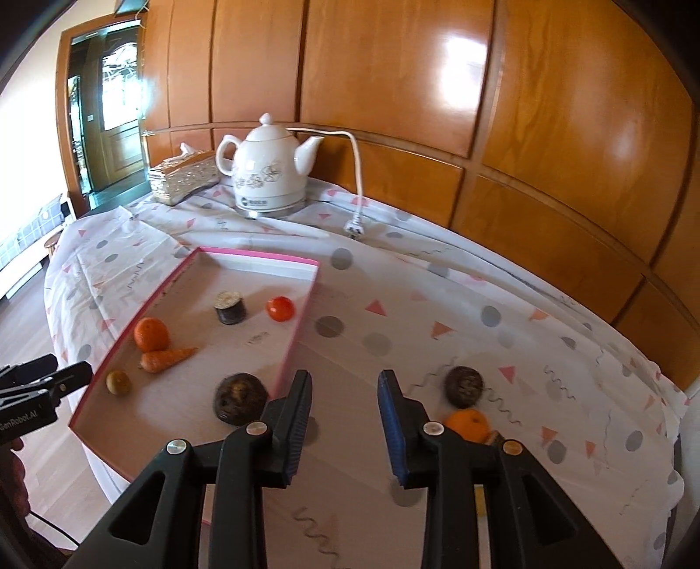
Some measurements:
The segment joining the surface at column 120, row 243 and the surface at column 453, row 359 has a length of 632 mm.
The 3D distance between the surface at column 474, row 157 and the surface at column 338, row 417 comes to 427 mm.
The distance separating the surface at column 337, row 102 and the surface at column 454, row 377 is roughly 515 mm.
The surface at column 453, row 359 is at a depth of 283 mm.
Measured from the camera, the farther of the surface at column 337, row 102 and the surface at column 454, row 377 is the surface at column 337, row 102.
